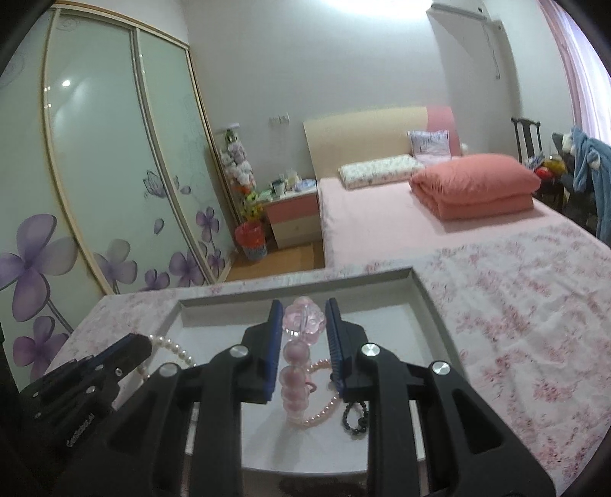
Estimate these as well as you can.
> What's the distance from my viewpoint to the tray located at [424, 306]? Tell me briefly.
Maybe 22 centimetres.
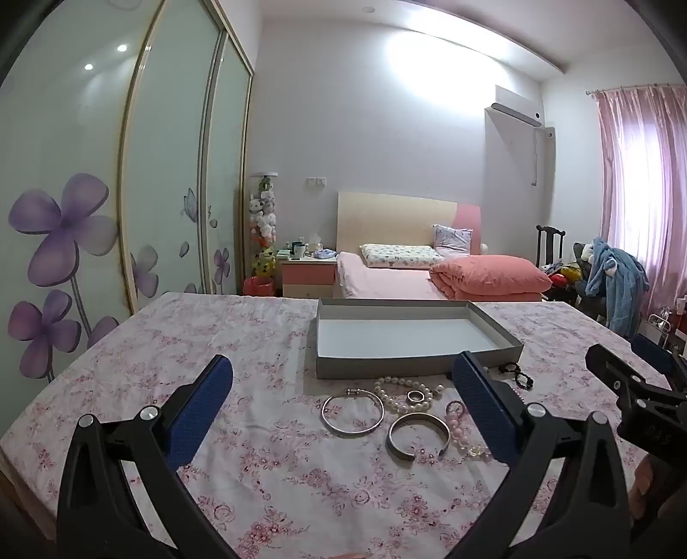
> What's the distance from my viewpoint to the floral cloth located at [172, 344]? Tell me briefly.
Maybe 36 centimetres.
